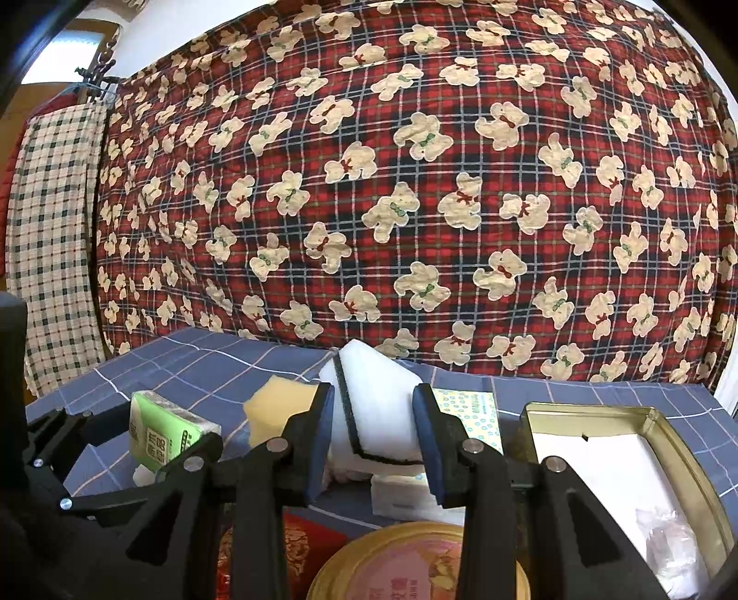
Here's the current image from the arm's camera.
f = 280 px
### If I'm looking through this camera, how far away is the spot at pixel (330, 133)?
It's roughly 33.5 cm from the lens.

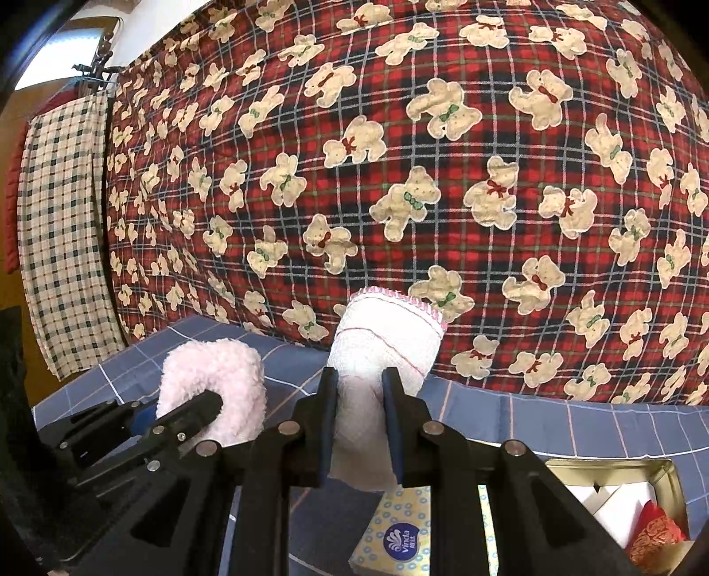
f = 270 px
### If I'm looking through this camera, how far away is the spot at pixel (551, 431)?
It's roughly 24.1 cm from the lens.

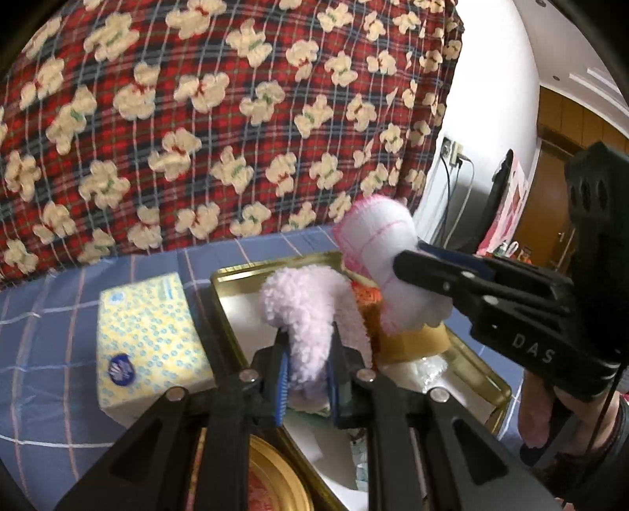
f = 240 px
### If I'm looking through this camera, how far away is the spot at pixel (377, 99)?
It's roughly 37.9 cm from the lens.

